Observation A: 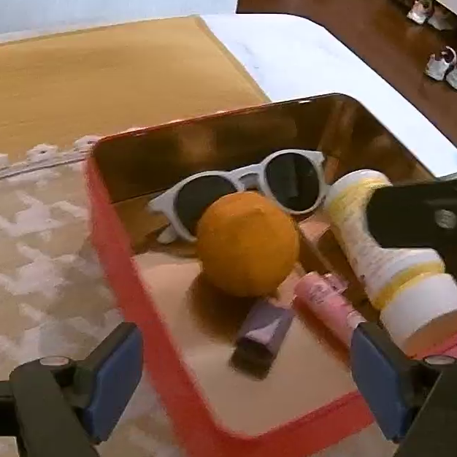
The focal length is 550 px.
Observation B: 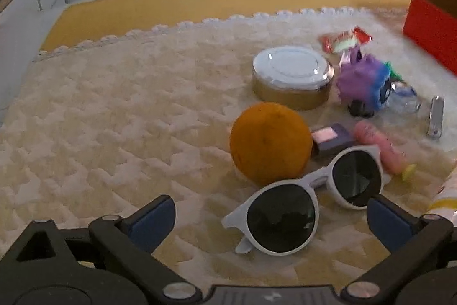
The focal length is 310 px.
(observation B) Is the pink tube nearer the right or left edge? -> right
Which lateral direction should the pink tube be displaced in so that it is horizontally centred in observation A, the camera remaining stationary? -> left
